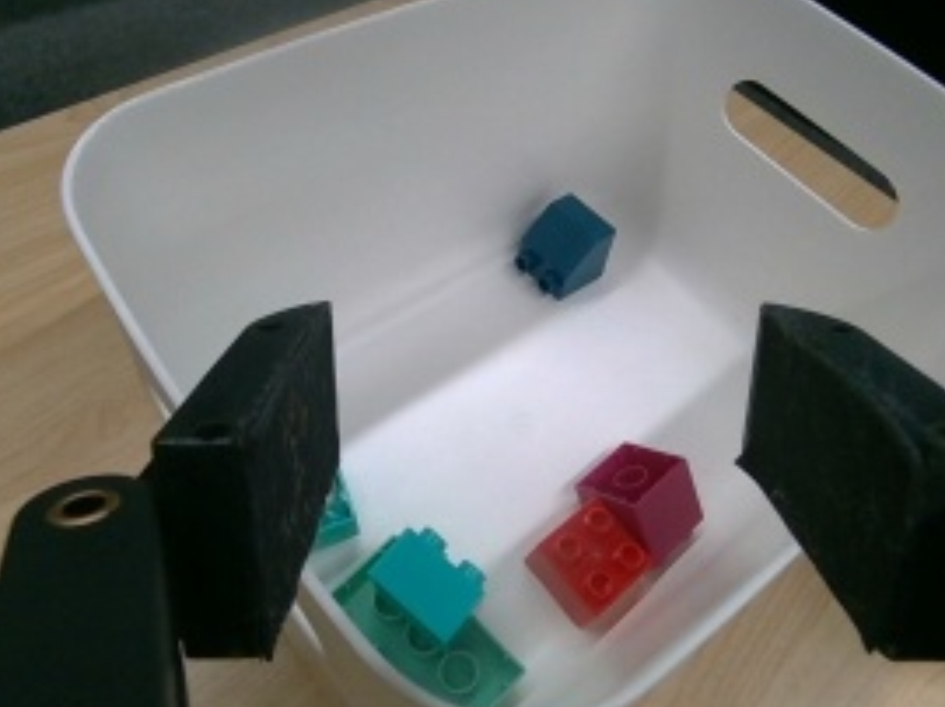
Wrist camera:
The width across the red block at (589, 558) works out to 3.4 cm.
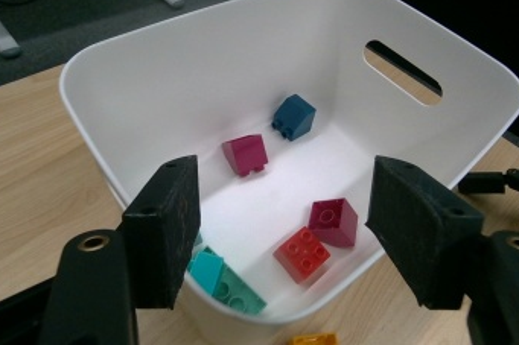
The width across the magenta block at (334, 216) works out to 4.2 cm.
